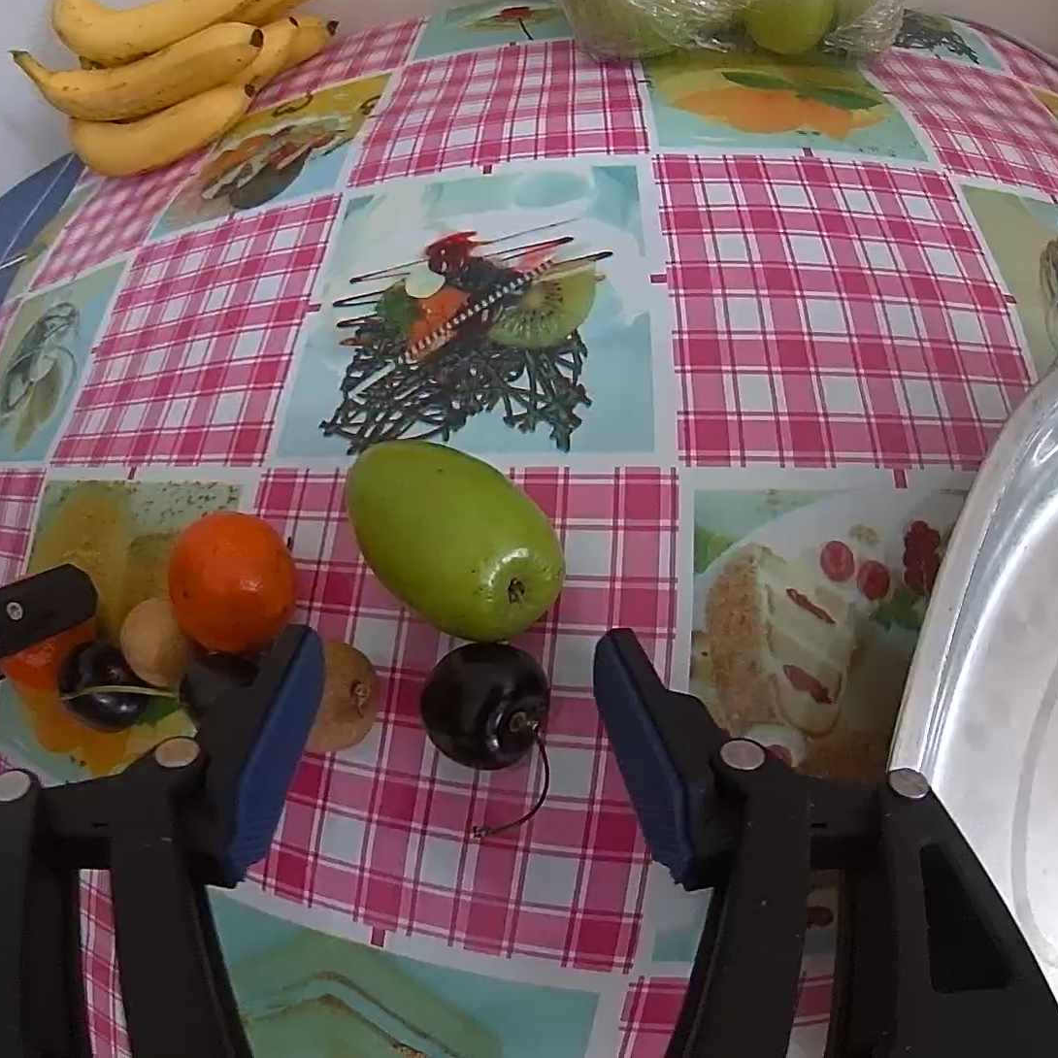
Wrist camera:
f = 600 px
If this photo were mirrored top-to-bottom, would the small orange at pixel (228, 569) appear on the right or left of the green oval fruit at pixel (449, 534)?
left
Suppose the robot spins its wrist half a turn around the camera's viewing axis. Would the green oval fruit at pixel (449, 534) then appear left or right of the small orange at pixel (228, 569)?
left
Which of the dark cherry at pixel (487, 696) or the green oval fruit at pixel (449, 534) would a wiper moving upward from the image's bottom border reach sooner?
the dark cherry
